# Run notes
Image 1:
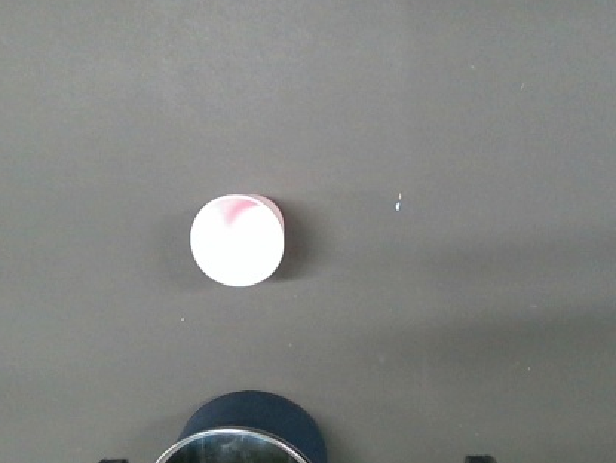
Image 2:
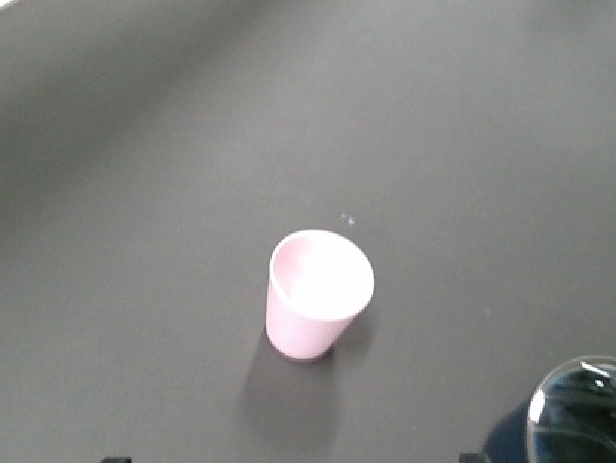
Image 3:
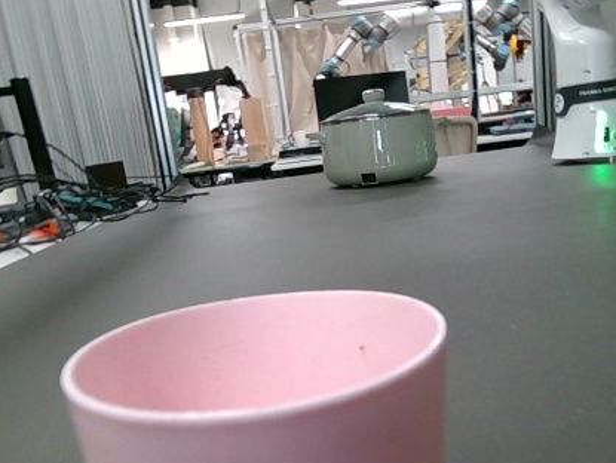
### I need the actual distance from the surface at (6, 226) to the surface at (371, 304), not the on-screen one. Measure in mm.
About 1228 mm.

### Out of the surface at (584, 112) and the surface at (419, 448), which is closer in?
The nearer one is the surface at (419, 448).

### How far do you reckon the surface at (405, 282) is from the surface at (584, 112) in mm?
Roughly 827 mm.

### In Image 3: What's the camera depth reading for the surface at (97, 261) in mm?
It's 748 mm away.

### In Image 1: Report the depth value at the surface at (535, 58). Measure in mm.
The camera is 501 mm from the surface at (535, 58).

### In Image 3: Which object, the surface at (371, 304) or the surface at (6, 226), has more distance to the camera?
The farther one is the surface at (6, 226).

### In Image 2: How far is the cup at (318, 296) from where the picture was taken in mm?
440 mm or so.

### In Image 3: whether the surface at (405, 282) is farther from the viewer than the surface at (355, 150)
No.

